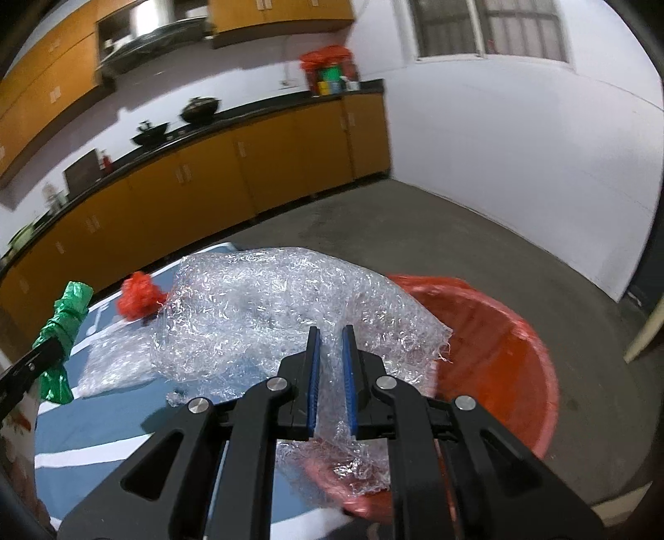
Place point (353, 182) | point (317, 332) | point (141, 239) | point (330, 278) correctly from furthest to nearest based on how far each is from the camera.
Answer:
1. point (353, 182)
2. point (141, 239)
3. point (330, 278)
4. point (317, 332)

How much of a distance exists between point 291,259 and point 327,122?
67.01 inches

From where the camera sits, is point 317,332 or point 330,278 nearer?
point 317,332

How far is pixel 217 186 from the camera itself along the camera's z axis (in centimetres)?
143.9

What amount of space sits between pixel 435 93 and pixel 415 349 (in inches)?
64.50

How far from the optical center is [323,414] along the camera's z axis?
10.2 cm

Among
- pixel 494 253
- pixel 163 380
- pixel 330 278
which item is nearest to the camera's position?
pixel 330 278

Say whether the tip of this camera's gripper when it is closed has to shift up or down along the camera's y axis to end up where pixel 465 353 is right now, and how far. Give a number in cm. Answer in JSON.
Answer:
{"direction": "down", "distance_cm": 7.8}

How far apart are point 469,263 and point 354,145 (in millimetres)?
1184

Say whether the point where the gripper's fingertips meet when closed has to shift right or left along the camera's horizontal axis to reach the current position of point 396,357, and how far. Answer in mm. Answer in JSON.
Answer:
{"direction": "right", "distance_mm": 32}

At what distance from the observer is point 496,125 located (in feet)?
3.124

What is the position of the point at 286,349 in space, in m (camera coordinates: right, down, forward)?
(-0.022, 0.037, 0.114)

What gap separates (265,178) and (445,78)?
4.264 feet

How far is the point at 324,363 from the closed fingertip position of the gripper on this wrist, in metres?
0.021

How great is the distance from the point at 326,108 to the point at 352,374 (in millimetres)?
1781

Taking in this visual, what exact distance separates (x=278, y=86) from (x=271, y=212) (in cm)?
109.6

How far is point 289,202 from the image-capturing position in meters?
1.807

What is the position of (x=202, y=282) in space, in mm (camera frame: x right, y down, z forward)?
(-77, 7, 137)

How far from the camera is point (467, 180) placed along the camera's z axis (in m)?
1.303

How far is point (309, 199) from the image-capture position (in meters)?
1.853

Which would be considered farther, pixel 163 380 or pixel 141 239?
pixel 141 239

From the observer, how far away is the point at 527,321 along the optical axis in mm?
719

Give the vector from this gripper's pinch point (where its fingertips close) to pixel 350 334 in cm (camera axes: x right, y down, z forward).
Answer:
(0.7, -0.9, -2.2)

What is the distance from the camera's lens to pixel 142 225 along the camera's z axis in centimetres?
130.5

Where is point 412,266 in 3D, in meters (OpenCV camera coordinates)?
(0.352, -0.016, 1.086)

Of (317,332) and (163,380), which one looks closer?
(317,332)

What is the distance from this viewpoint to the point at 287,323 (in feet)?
0.398
